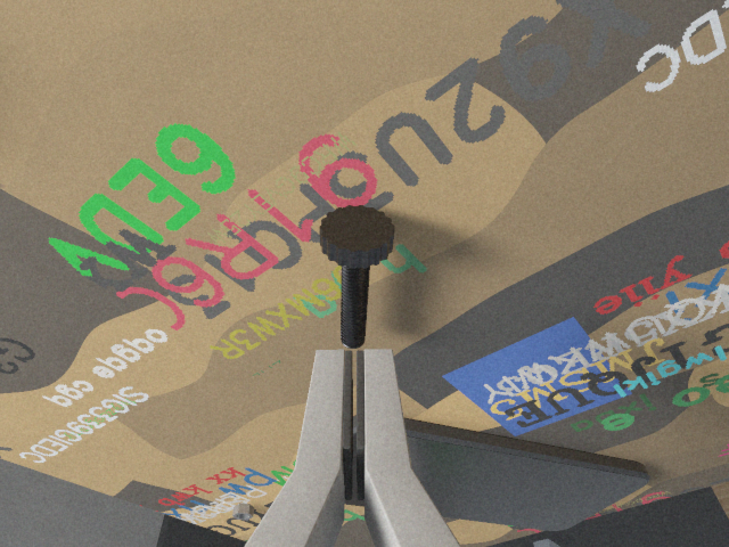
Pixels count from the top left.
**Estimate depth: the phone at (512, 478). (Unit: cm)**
23.3

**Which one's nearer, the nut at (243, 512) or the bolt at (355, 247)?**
bolt

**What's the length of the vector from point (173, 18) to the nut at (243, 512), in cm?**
24.2

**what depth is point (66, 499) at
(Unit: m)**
0.519

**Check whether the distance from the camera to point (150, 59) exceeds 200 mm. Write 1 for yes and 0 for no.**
0

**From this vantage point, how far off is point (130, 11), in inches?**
3.9

